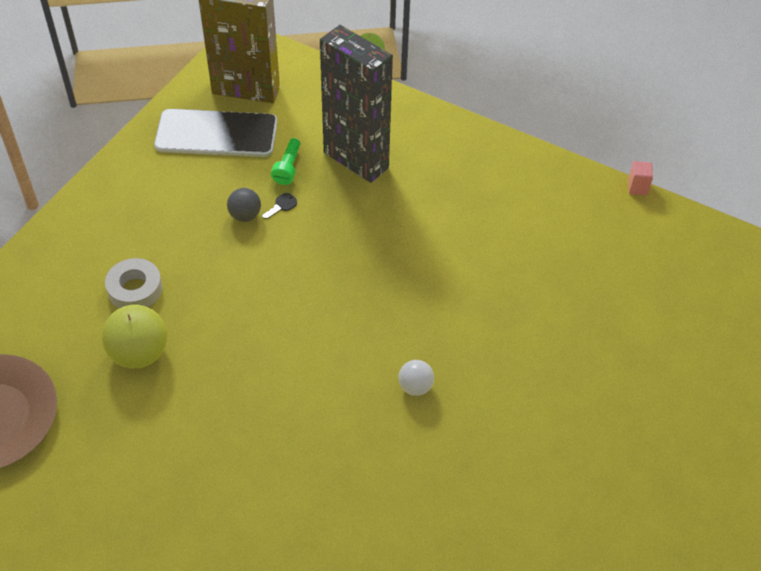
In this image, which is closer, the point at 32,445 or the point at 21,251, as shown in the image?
the point at 32,445

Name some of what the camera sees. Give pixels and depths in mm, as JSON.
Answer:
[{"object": "ball", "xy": [416, 378], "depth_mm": 1198}, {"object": "box", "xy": [356, 102], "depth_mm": 1327}]

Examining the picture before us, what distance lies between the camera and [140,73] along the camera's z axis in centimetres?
286.1

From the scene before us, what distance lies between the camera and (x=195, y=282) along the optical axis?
1317 mm

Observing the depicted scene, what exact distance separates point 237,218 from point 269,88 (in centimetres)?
22.8

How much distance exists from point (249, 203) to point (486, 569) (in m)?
0.533

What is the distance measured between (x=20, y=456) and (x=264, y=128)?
55.1cm

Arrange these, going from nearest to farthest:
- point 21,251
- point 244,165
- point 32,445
point 32,445, point 21,251, point 244,165

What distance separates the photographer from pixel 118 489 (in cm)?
115.1

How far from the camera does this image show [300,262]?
1.339m

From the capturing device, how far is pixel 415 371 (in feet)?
3.936

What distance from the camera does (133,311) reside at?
1210mm

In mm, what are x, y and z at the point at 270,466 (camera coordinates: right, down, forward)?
(-118, 195, 1170)

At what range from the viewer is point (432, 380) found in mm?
1208

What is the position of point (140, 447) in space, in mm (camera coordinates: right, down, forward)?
(-260, 176, 1181)

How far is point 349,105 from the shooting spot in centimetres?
134.2

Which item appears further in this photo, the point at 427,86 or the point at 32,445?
the point at 427,86

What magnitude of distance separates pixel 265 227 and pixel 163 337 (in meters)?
0.224
